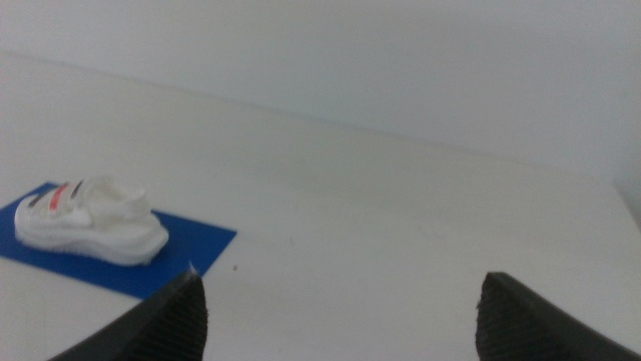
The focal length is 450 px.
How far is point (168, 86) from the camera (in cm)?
68.2
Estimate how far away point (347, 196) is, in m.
0.493
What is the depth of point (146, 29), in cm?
68.4
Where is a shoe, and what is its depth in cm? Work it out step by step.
Position in the image: (90, 219)
Endpoints: (20, 203), (167, 231)
Apparent size = √((167 - 20)² + (231 - 203)²) = 150 px
True size ≈ 11.7 cm
Depth = focal length × true size / apparent size = 450 × 11.7 / 150 = 35.1 cm
